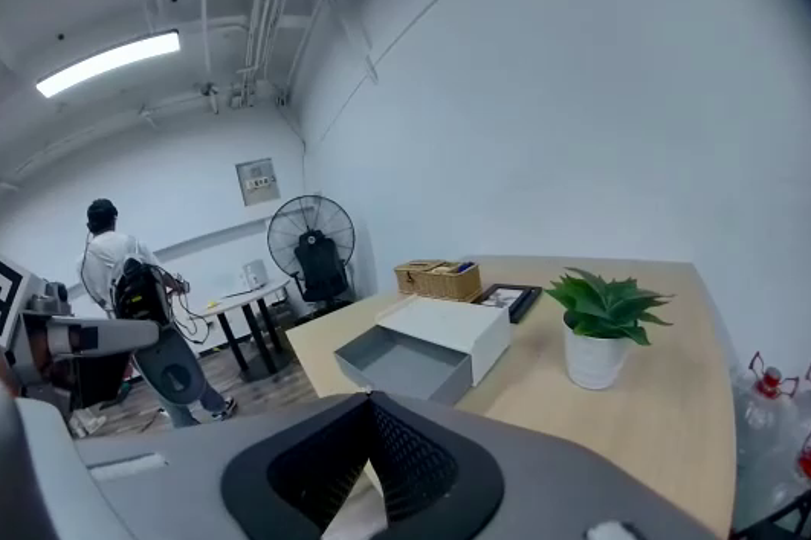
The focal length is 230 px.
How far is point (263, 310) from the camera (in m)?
2.220
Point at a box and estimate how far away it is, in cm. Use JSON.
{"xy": [400, 345], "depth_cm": 49.9}
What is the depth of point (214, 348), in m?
2.597
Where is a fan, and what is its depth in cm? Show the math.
Position in the image: (309, 234)
Endpoints: (287, 272), (350, 222)
Apparent size = √((350 − 287)² + (272 − 222)²) = 80 px
Physical size ≈ 76.6 cm
Depth = focal length × physical size ÷ apparent size = 230 × 76.6 ÷ 80 = 220.2 cm
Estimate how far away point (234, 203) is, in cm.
253.2
